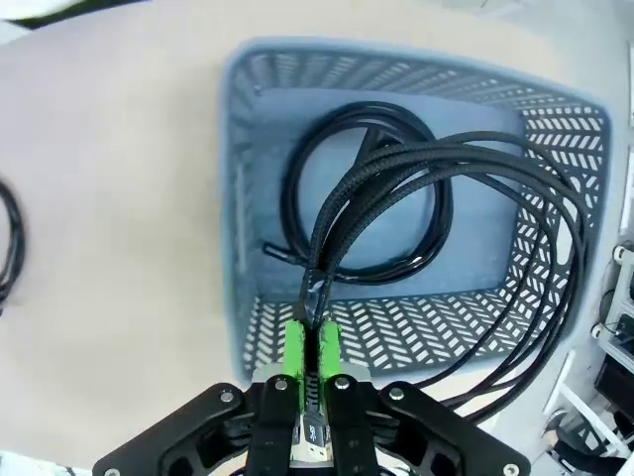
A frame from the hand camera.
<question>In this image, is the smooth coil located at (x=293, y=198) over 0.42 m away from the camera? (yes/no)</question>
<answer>no</answer>
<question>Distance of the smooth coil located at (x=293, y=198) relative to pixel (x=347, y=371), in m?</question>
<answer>0.212</answer>
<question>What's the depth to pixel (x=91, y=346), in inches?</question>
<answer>13.4</answer>
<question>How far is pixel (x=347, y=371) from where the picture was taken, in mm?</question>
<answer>116</answer>
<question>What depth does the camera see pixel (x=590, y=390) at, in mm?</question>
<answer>1697</answer>
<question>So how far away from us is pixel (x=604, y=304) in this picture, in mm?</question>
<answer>1469</answer>
